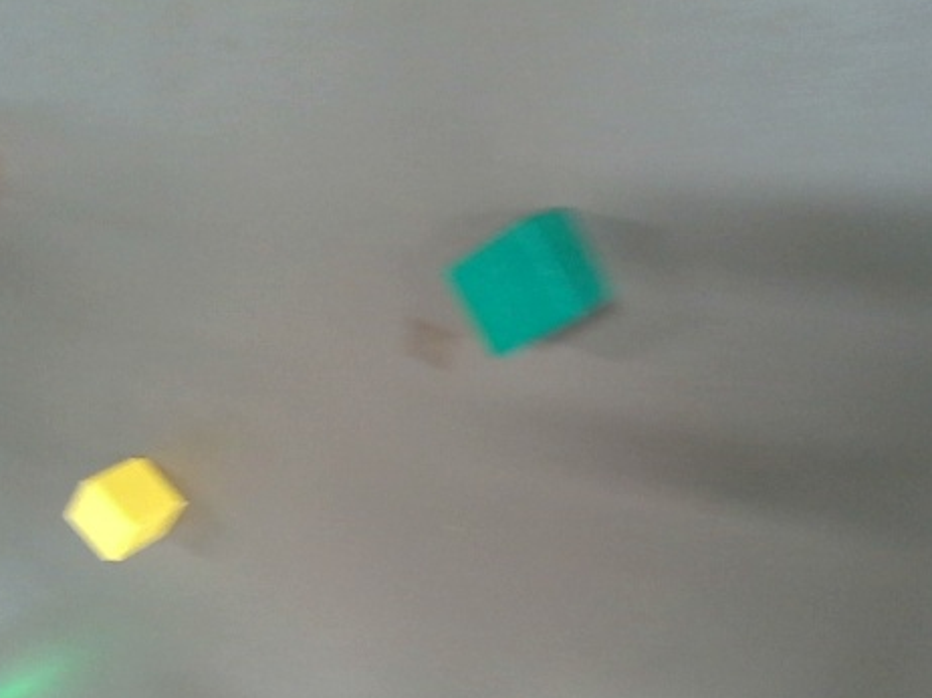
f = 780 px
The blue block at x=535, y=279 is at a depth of 34 centimetres.
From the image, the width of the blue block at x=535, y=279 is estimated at 6 centimetres.
